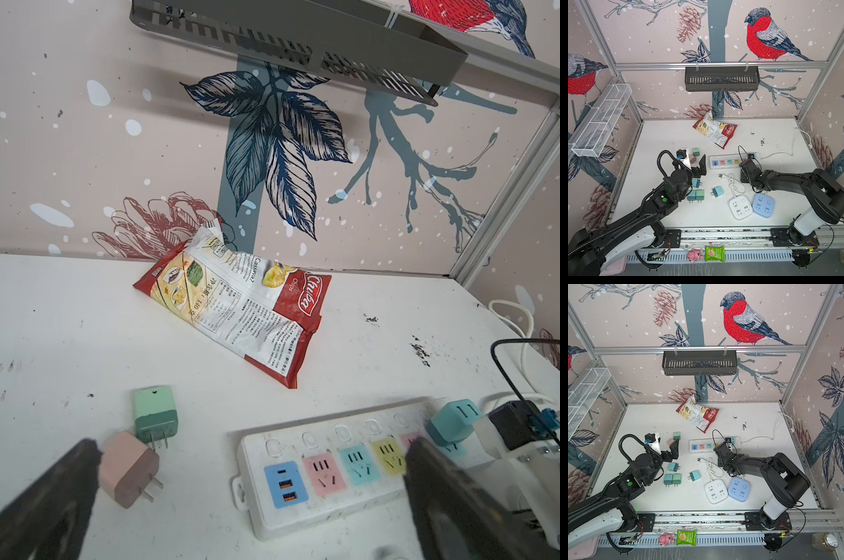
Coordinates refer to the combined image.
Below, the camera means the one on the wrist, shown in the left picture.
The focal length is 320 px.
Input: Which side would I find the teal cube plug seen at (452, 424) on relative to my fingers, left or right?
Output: right
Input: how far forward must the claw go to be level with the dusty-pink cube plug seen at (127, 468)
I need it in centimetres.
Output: 11.5
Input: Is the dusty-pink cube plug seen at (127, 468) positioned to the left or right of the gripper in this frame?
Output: left
